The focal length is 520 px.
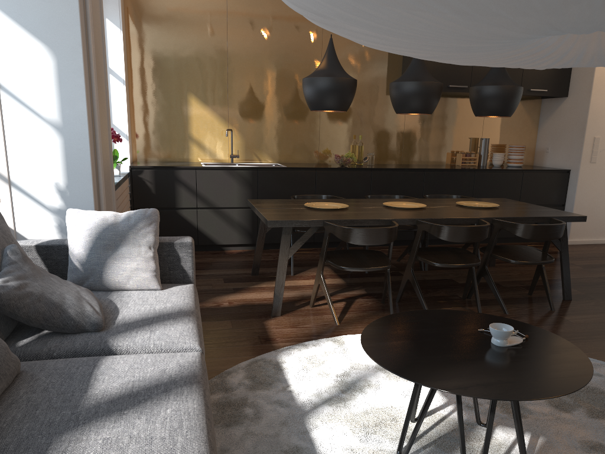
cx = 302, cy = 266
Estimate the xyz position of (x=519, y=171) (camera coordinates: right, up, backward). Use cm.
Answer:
(255, 111, -615)

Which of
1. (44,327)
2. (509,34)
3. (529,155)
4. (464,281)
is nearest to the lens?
(509,34)

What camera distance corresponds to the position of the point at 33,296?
81.6 inches

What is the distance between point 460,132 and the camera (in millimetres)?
6588

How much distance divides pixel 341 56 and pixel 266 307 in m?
3.56

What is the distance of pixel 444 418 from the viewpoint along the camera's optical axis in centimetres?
238

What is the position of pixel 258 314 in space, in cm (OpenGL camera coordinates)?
(-31, -34, -370)

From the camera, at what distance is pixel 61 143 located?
3.02 meters

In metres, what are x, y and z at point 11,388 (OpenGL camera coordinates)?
(-0.94, -0.39, -1.68)

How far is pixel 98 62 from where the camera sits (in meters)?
3.52

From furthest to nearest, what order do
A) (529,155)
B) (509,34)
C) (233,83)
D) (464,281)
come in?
(529,155), (233,83), (464,281), (509,34)

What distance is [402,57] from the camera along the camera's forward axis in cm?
618

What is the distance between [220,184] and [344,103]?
1.97m

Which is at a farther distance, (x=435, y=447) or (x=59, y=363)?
(x=435, y=447)

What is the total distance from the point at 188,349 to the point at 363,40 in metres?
1.36

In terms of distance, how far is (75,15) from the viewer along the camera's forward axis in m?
2.88

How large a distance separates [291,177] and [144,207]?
5.06 feet

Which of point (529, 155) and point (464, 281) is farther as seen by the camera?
point (529, 155)

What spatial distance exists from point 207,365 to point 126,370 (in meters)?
1.07

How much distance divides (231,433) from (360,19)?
1737mm

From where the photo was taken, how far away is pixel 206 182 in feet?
17.6

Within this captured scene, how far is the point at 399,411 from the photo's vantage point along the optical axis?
2.43 m

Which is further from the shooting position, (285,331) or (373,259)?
(373,259)
